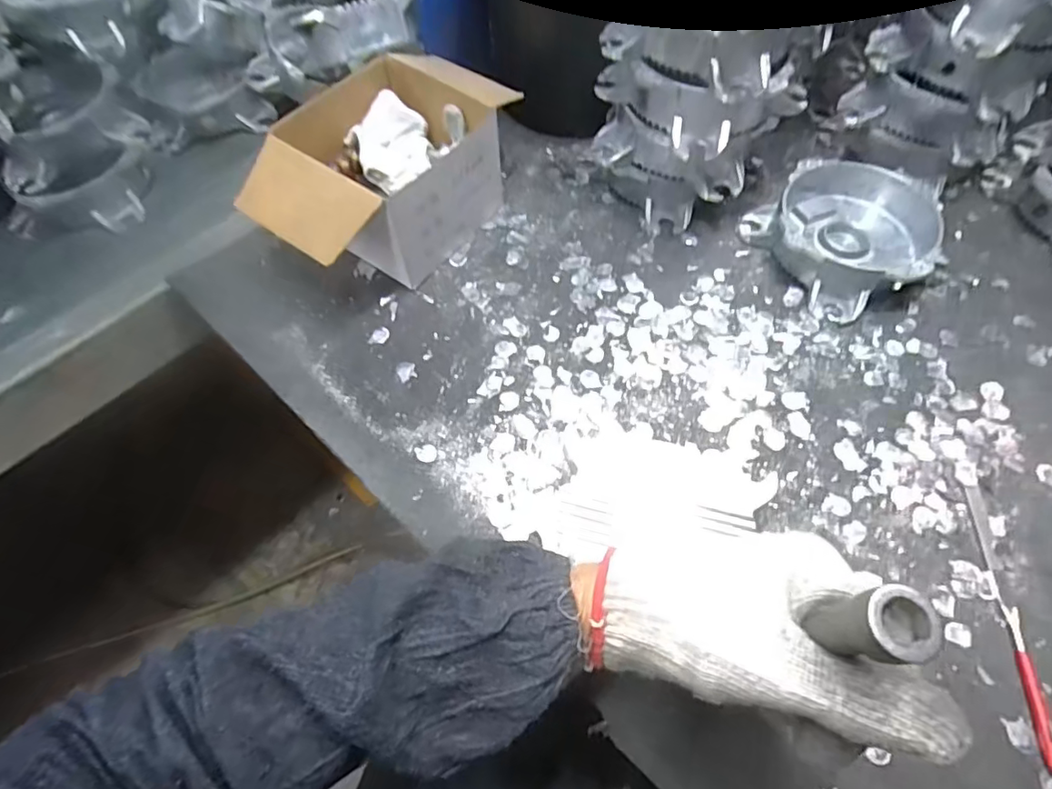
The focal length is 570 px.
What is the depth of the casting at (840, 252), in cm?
48.4
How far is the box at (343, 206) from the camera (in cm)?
49.3
